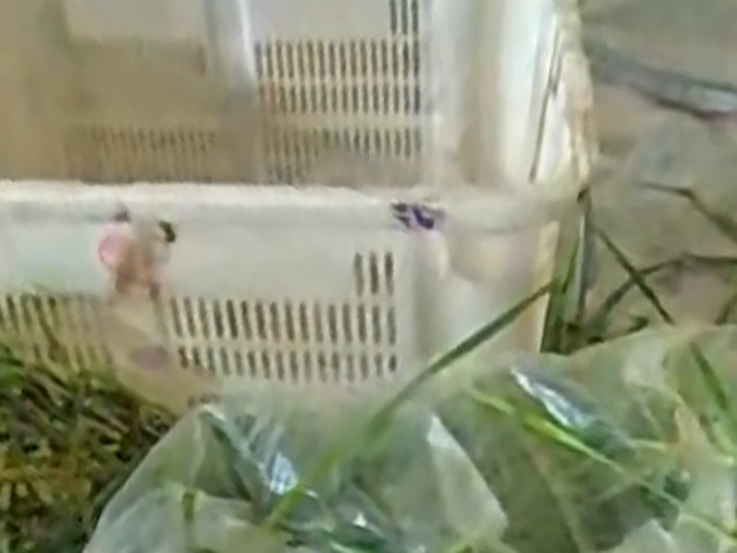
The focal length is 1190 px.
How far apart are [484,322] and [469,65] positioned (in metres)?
0.361

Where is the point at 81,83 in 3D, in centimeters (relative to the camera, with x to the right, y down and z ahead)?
(-29.3, -19.7, 121.6)

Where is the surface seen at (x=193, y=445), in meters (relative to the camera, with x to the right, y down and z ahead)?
(-0.108, 0.104, 0.740)

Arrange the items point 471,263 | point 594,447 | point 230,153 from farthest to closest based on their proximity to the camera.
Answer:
point 230,153
point 471,263
point 594,447

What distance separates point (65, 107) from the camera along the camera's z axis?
4.082 feet

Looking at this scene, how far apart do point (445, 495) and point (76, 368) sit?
362mm

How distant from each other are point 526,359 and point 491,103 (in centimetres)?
40.5

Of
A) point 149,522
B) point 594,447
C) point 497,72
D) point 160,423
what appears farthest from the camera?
point 497,72

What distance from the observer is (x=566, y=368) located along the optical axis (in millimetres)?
804

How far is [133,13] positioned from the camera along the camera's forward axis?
114.8 cm

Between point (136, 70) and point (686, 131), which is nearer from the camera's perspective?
point (136, 70)

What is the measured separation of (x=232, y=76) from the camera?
120.6cm

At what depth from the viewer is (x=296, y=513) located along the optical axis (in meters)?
0.701

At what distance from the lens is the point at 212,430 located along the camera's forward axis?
74.8 cm

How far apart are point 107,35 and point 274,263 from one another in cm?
43.6

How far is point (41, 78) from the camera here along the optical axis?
1.202 metres

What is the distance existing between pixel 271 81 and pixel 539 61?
12.35 inches

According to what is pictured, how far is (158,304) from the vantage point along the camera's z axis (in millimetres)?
889

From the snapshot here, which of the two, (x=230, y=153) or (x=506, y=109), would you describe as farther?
(x=230, y=153)

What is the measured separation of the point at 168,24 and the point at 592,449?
651 millimetres

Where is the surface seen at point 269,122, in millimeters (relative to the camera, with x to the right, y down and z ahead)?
(-104, -162, 1245)

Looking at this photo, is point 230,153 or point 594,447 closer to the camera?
point 594,447

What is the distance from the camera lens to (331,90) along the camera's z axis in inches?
47.46
